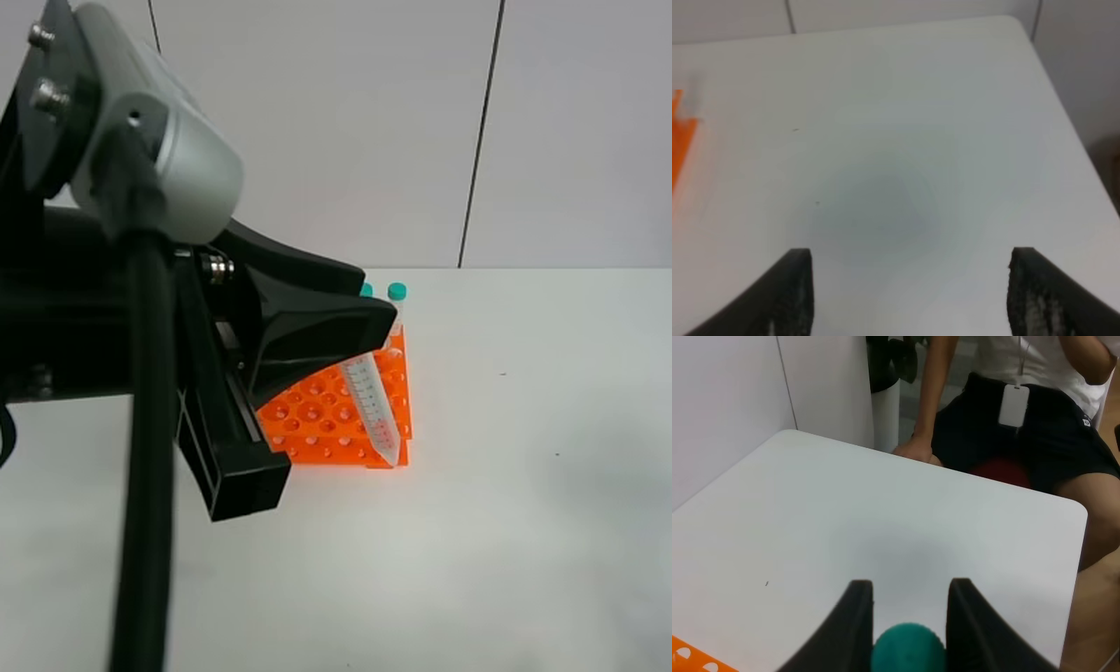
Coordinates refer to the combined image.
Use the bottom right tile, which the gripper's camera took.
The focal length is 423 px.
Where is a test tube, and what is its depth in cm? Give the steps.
Pixel: (908, 651)
Edges: (874, 647), (944, 647)
Size in pixels = 944 - 874 = 70 px
Physical size ~ 1.9 cm
Distance from the camera = focal length * physical size / size in pixels = 423 * 1.9 / 70 = 11.5 cm
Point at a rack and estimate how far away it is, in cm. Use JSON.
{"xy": [693, 660], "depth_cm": 40.5}
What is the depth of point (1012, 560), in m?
0.573
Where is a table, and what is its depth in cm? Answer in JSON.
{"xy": [883, 525], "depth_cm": 62.3}
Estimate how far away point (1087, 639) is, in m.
1.227
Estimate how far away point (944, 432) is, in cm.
109.9
